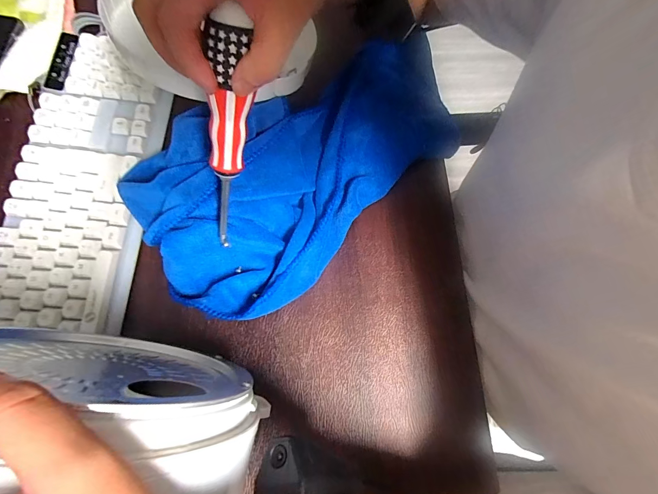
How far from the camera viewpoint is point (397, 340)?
319 mm

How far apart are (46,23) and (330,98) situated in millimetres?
344

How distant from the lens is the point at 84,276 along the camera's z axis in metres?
0.310

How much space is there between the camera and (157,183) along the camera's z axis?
0.298m

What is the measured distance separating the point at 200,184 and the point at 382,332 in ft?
0.714

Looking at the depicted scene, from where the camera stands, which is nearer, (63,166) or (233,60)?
(233,60)

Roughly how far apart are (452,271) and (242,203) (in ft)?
0.730

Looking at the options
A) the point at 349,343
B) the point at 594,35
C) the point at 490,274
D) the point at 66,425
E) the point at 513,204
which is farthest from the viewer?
the point at 349,343

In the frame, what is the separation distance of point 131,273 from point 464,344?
33.0cm

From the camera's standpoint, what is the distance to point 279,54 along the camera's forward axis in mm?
191

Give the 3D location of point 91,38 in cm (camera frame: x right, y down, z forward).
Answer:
(-25.9, -22.7, 36.5)

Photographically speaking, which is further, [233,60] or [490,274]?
[490,274]

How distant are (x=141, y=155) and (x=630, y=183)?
38.7cm

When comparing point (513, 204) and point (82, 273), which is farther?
point (82, 273)

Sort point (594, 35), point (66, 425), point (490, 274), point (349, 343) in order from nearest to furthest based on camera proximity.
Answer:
point (66, 425) < point (594, 35) < point (490, 274) < point (349, 343)

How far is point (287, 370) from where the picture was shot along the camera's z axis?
1.021 feet

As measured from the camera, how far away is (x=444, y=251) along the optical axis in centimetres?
35.3

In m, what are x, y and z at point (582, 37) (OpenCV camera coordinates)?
(0.148, -0.122, 0.194)

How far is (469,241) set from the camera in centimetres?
32.9

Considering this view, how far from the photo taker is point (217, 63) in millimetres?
197

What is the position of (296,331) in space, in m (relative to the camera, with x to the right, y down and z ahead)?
(-0.031, 0.081, 0.321)

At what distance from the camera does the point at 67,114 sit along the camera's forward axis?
0.347 metres

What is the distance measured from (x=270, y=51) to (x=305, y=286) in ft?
0.635
